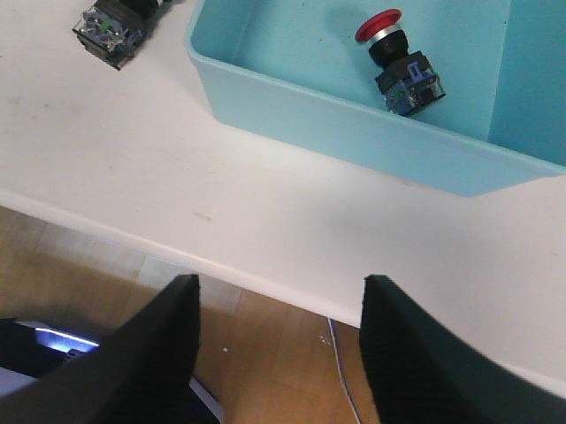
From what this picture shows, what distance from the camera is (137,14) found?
1.075 feet

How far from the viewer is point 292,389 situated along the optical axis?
3.235 feet

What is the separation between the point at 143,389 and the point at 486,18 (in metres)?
0.41

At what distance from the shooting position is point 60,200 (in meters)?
0.32

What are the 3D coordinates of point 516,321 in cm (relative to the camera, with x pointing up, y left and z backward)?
(-9.1, -17.9, -33.3)

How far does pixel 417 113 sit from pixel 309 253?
5.70 inches

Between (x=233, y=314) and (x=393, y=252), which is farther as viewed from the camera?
(x=233, y=314)

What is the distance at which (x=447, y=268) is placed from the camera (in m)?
0.34

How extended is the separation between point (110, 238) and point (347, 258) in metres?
0.17

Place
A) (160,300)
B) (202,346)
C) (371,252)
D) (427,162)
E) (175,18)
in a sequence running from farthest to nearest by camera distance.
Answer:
(202,346), (175,18), (371,252), (427,162), (160,300)

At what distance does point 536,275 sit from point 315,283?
0.575 feet

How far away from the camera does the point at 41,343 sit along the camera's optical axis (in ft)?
2.80

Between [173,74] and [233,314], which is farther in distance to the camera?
[233,314]

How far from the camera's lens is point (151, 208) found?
32.2 centimetres

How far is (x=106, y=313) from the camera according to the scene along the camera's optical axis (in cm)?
100.6

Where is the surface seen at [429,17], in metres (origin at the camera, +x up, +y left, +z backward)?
(0.158, -0.128, -0.376)

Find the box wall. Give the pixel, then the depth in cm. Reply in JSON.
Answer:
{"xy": [354, 132], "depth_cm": 28.0}

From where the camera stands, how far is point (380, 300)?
99 millimetres
